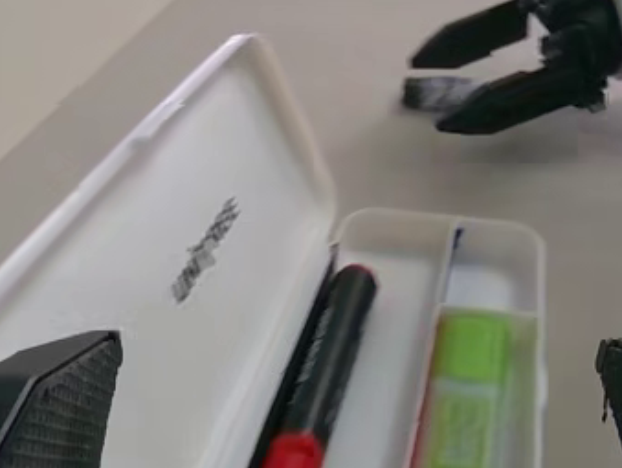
Who is nearer to the camera, the spot at pixel [221, 419] or the spot at pixel [410, 230]?
the spot at pixel [221, 419]

Tell which is farther away: the spot at pixel [222, 325] or the spot at pixel [424, 59].
the spot at pixel [424, 59]

Please report the distance between the lens and the spot at pixel [248, 364].
24.4 centimeters

Less than 40 centimeters from the camera: is that where the spot at pixel [479, 448] is? (yes/no)
yes

What's the range from the camera to the spot at pixel [199, 399]?
21.7 centimeters

Could you work out the distance between the spot at pixel [221, 419] and the spot at pixel [248, 364]?
2.6 centimeters

